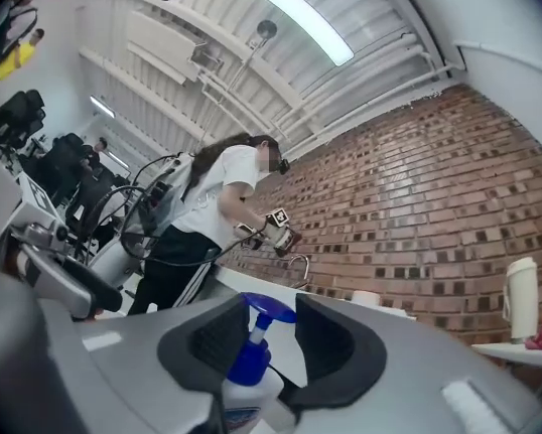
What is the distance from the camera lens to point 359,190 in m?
0.90

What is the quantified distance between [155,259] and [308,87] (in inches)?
82.86

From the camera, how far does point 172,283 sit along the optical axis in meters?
0.40

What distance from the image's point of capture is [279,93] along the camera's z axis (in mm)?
1578

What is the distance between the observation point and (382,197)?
740 millimetres

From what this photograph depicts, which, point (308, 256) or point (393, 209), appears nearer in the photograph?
point (393, 209)

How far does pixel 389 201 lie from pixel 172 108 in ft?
11.75

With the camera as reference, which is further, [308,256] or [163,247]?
[308,256]

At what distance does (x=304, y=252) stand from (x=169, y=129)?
3.82 m

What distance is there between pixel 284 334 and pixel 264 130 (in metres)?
2.40

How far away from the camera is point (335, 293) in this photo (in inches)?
25.66

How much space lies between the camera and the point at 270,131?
2.09 meters

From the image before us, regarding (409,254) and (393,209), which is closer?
(409,254)

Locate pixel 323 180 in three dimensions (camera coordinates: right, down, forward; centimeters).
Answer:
(45.9, -31.8, 126.9)

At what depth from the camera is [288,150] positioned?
2213mm

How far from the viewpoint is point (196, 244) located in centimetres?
45.9

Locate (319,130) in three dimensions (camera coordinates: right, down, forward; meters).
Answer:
(0.630, -1.136, 1.794)

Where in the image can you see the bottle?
(240,383)
